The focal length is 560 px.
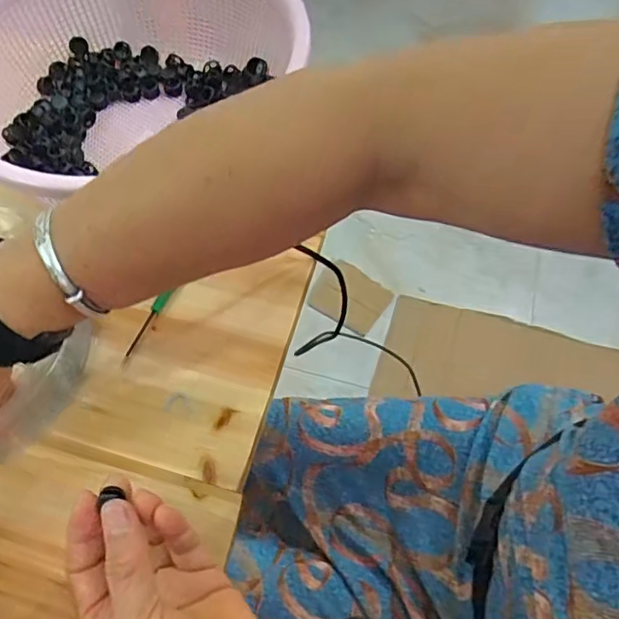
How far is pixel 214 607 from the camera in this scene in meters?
0.27

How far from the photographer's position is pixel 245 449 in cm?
36.6

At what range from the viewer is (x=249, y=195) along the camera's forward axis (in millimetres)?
246

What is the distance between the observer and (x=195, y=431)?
1.225ft

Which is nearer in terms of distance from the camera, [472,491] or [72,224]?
[72,224]

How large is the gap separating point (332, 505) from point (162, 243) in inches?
18.23

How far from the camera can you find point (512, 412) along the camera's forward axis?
56.8 cm

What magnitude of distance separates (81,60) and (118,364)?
0.31m

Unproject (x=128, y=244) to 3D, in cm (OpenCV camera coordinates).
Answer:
(-8.3, -3.0, 24.9)

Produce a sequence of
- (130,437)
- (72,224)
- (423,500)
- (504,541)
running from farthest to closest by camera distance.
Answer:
(423,500) → (504,541) → (130,437) → (72,224)

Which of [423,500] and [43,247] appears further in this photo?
[423,500]

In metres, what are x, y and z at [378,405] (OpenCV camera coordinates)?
(0.079, 0.112, 0.654)

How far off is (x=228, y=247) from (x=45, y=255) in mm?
85

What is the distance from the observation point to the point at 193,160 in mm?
237

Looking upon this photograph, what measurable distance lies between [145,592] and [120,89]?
1.466ft

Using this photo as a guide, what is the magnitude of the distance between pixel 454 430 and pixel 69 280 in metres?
0.45

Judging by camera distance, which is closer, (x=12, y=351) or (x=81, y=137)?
(x=12, y=351)

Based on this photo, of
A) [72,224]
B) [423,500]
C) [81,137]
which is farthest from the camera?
[423,500]

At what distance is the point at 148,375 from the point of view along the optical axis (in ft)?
1.29

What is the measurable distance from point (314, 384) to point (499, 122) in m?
1.02

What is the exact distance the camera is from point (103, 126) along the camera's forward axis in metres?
0.50

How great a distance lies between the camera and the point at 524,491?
424 millimetres

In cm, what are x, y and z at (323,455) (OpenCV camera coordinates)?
(1.5, 16.6, 63.1)
